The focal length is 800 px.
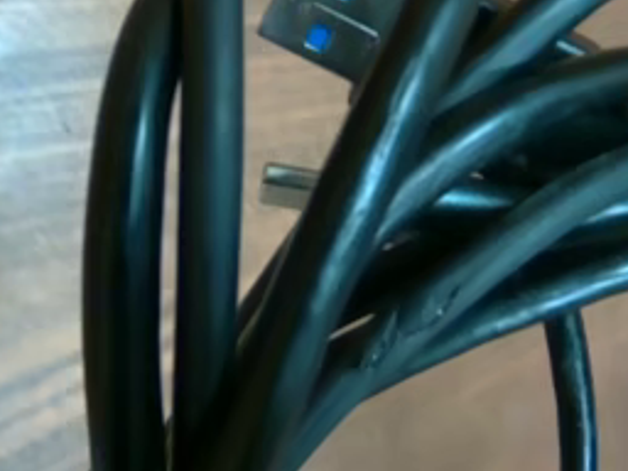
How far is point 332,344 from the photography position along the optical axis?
74 millimetres

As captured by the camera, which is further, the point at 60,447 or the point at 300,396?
the point at 60,447

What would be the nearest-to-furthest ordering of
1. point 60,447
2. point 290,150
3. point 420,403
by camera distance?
point 60,447 → point 290,150 → point 420,403

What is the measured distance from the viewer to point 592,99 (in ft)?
0.262

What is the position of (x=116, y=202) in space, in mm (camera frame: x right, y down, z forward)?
(-16, -3, 64)

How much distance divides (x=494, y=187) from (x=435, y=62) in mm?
18

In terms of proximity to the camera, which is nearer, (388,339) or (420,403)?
(388,339)

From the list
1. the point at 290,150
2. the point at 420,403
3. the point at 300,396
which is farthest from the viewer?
the point at 420,403

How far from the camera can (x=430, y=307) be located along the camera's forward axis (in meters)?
0.073

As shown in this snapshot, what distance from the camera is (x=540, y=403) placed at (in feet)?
1.259

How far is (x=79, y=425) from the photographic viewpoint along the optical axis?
263mm

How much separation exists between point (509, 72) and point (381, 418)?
27.2 centimetres

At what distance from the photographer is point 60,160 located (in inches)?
10.26

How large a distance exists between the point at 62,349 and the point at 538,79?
8.55 inches

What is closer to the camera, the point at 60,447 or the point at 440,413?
the point at 60,447

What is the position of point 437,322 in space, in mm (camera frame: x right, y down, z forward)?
(11, 8, 74)

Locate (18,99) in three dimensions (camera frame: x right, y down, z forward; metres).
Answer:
(-0.098, -0.045, 0.253)

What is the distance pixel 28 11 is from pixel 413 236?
8.67 inches

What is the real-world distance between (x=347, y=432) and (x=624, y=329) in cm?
16.8

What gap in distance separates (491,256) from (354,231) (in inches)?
0.67

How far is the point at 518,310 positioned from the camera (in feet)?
0.256

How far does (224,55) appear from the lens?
0.218 ft

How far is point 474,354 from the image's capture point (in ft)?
1.189
